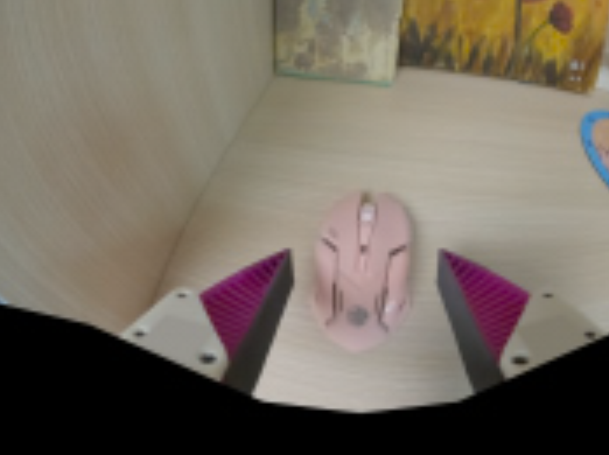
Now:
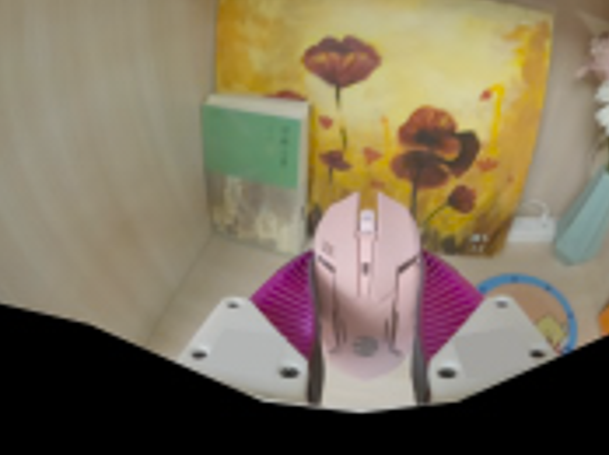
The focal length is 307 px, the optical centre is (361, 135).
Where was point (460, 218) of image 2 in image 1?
[560, 39]
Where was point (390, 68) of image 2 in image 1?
out of view
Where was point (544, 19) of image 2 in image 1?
out of view
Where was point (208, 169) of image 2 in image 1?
out of view
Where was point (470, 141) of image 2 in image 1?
out of view
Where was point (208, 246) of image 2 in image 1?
[270, 89]
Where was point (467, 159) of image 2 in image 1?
out of view
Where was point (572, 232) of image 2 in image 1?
out of view
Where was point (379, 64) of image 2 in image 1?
out of view
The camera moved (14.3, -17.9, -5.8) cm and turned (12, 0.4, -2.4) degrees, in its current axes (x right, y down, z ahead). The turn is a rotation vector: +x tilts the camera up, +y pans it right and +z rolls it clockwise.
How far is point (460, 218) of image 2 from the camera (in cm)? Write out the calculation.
Match in image 1: (560, 39)
Lens distortion: too large to triangulate
Estimated depth: about 44.7 cm
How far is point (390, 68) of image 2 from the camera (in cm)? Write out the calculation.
Match in image 1: out of view, so can't triangulate
Estimated depth: about 39.9 cm
